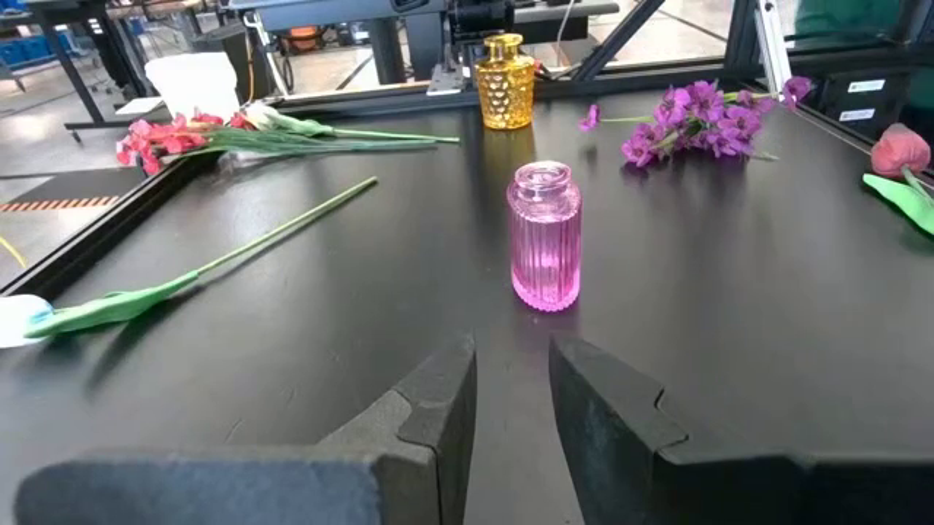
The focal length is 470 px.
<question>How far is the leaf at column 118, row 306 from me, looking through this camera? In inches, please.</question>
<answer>13.0 in</answer>
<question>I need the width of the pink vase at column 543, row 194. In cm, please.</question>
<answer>4.2 cm</answer>
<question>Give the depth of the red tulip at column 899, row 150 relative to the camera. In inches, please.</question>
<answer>15.0 in</answer>
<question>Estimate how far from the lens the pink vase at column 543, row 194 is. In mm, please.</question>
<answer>274 mm</answer>
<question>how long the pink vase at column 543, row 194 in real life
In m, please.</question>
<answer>0.092 m</answer>
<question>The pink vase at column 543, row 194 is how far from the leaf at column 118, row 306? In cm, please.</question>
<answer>30.5 cm</answer>
